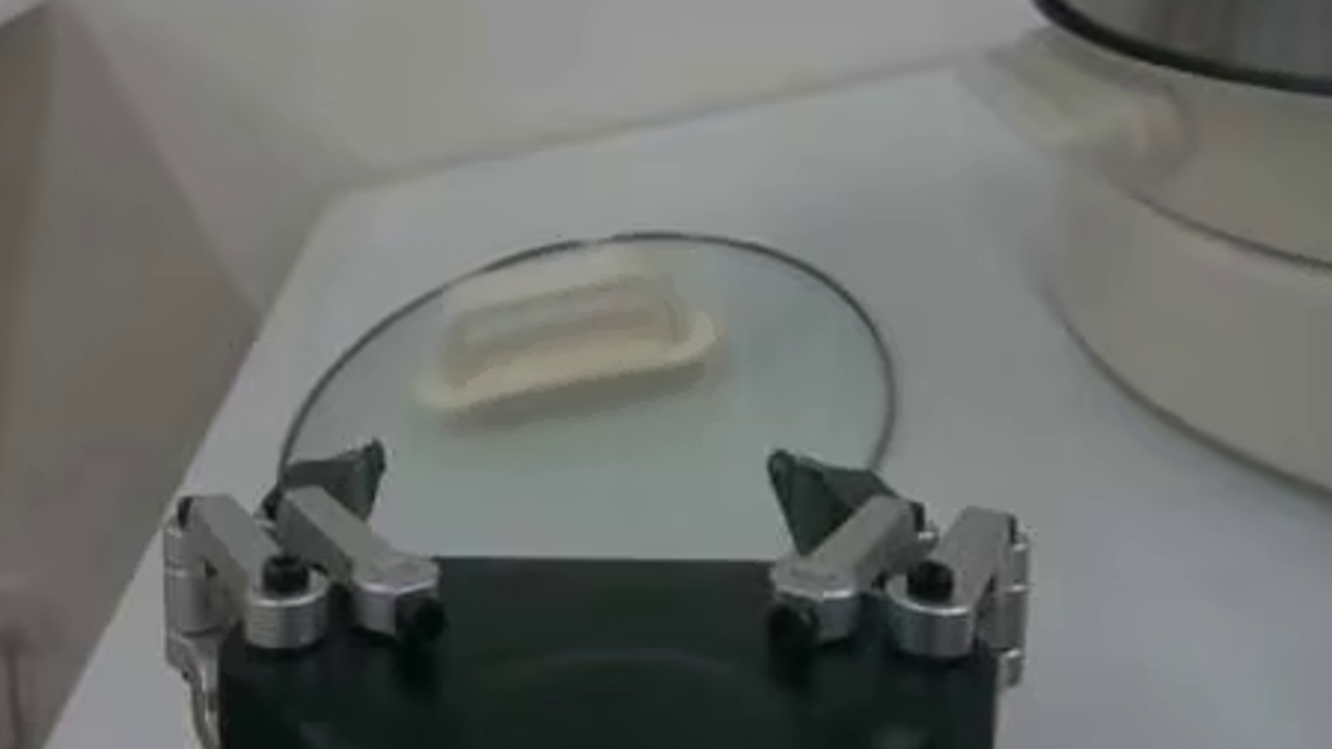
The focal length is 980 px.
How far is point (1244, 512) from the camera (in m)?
0.302
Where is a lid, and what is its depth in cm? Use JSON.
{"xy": [602, 468], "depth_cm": 39.5}
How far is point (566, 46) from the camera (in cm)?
68.0
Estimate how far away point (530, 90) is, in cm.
69.6
